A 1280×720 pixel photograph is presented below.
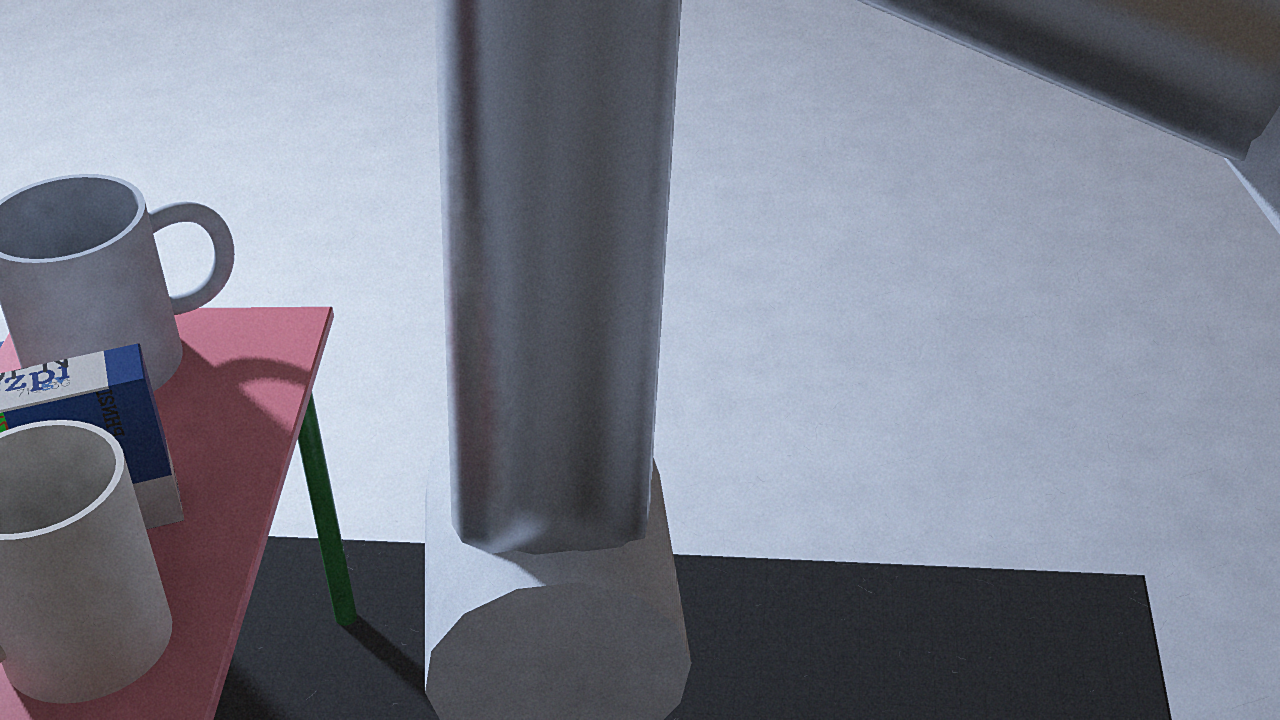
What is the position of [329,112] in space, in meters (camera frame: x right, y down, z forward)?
(-0.515, -0.411, 2.798)

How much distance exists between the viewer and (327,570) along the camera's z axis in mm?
932

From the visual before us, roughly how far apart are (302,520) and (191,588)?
52.25 inches

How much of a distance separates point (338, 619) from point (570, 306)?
1.445 ft

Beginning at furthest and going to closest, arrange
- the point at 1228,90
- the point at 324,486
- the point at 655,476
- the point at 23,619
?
the point at 324,486 > the point at 655,476 > the point at 23,619 > the point at 1228,90

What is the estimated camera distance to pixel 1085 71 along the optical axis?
519 millimetres

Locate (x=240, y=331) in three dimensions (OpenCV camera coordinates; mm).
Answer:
(-201, -14, 848)

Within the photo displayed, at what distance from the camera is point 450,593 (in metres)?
0.653

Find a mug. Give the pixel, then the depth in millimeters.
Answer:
[100, 278], 763 millimeters

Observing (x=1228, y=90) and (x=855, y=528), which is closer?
(x=1228, y=90)

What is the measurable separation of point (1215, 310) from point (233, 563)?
1.831 metres

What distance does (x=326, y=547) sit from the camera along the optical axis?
0.920 metres

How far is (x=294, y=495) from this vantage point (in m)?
2.047

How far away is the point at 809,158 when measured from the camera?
2.625 metres

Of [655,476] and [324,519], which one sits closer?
[655,476]

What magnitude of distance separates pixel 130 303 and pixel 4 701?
0.201 m

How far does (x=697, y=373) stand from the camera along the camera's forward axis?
7.243 feet

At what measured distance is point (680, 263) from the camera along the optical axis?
2.410 meters
